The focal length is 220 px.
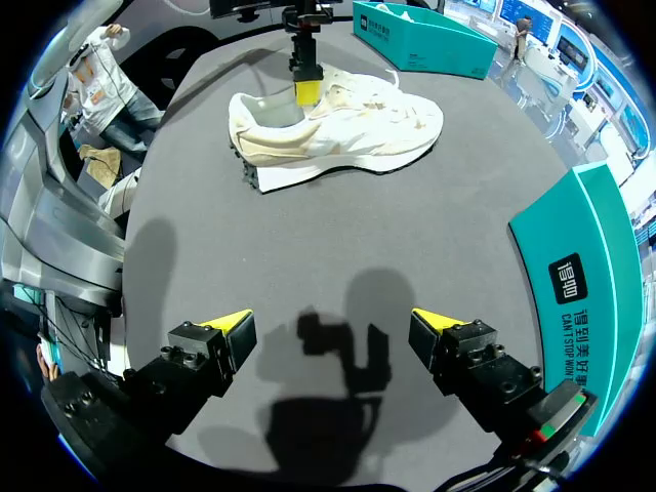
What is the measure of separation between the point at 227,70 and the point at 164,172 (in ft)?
1.308

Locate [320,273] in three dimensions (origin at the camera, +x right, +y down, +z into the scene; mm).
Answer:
(-13, 40, 230)

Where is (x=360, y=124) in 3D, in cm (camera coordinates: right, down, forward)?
(3.0, -12.1, 21.4)

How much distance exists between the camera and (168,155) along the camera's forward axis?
320 millimetres

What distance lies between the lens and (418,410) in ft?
0.545

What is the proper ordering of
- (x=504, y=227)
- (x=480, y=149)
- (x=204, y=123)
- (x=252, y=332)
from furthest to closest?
(x=204, y=123)
(x=480, y=149)
(x=504, y=227)
(x=252, y=332)

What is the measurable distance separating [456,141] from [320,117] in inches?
9.56

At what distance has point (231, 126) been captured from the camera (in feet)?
0.641

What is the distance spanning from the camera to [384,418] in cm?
16.6

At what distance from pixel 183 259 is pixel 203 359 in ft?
0.774

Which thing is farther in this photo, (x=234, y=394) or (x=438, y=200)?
(x=438, y=200)

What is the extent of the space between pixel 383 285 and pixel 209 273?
0.674ft

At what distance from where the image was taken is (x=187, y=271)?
0.772ft

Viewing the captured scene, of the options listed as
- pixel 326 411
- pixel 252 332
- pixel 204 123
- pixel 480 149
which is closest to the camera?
pixel 252 332

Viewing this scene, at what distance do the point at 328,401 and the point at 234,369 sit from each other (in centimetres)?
15.3

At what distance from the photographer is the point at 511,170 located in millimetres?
273

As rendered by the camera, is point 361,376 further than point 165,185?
No

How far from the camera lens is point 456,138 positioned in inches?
11.71

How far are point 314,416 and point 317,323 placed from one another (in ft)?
0.359

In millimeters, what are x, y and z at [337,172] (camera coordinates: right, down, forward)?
(7, -83, 277)

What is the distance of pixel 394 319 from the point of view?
20.8 cm

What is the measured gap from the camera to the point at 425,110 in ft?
0.779

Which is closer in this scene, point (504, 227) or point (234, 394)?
point (234, 394)
